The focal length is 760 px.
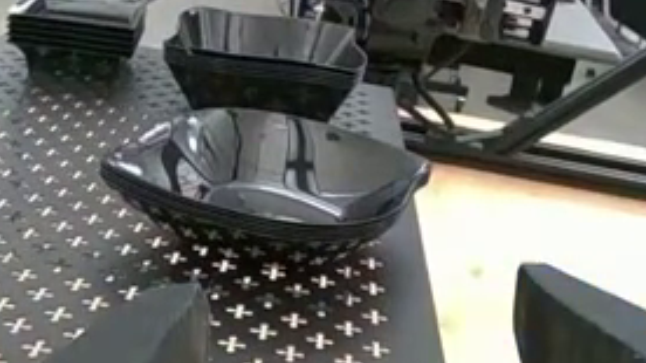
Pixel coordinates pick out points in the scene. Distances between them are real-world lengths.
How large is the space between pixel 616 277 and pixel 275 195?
0.473 metres

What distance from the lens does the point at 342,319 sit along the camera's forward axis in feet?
0.759

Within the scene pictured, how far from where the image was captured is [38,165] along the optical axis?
29.1 cm

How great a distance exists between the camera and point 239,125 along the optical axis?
28.4 cm

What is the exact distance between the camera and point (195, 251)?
0.251 meters

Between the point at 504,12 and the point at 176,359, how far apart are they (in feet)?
1.852

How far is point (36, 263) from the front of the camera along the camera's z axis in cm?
22.9

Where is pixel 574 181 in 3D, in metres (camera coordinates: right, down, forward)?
(0.268, -0.001, 0.827)

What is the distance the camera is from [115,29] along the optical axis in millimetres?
376

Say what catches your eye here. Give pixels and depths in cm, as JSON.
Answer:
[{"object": "wavy-edged round dish", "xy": [267, 176], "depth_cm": 26.8}, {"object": "square dish", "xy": [260, 57], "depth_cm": 33.6}]

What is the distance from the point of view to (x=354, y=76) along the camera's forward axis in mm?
345

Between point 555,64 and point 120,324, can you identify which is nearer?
point 120,324

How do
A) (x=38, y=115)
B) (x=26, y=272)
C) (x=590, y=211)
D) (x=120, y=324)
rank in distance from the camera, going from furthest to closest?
(x=590, y=211) → (x=38, y=115) → (x=26, y=272) → (x=120, y=324)

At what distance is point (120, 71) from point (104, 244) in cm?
17.2

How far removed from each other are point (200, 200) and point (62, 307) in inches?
2.22

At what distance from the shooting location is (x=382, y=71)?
31.54 inches

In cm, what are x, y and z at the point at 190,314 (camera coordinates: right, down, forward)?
(-1.6, 1.6, 9.2)
